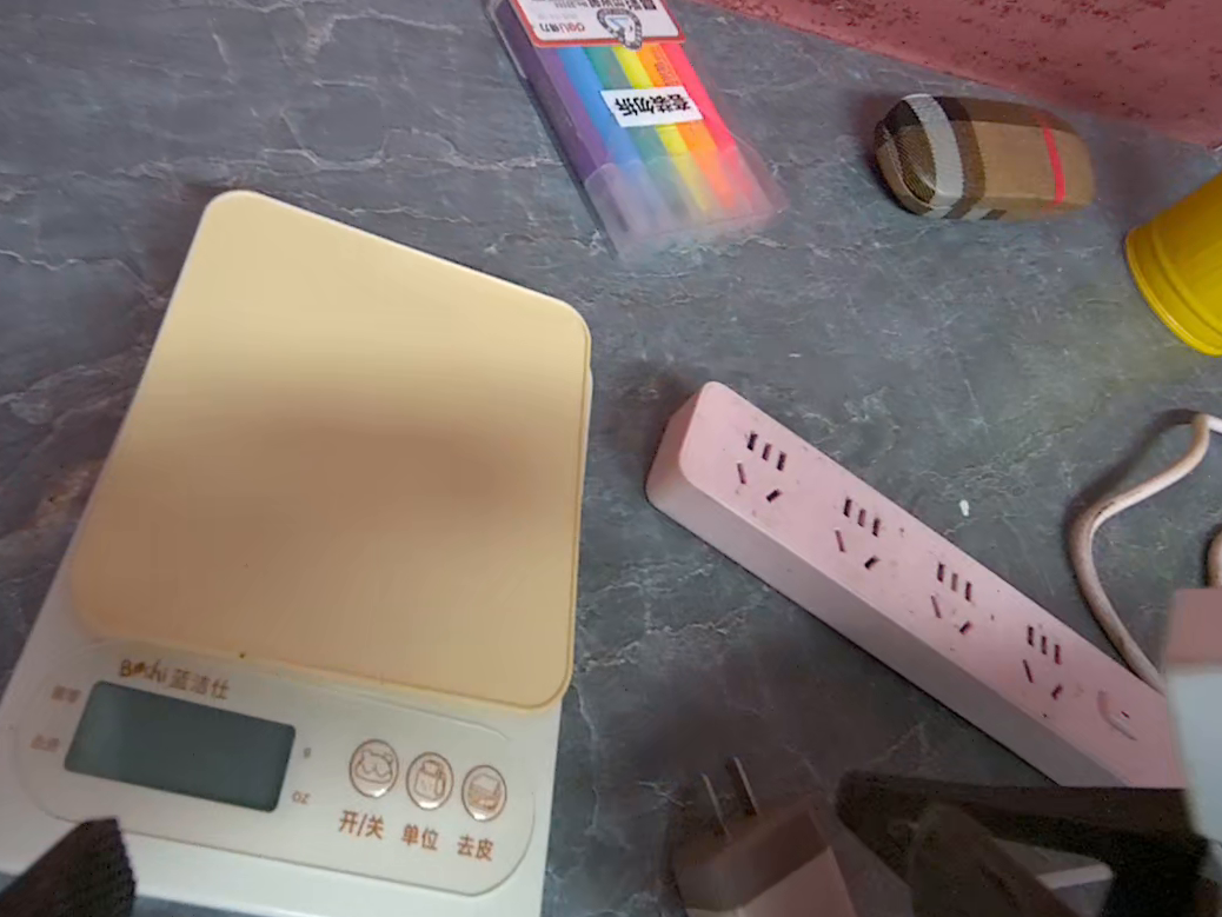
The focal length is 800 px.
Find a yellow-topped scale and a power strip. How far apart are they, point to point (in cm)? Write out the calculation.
Yellow-topped scale: at (325, 463), depth ≈ 21.2 cm
Power strip: at (901, 585), depth ≈ 28.1 cm
Difference in the image plane ≈ 19.2 cm
Depth difference = 28.1 - 21.2 = 6.9 cm
Total distance = √(difference in the image plane² + depth difference²) = √(19.2² + 6.9²) = 20.4 cm
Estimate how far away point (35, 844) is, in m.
0.168
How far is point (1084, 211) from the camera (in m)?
0.514
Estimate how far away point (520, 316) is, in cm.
25.8
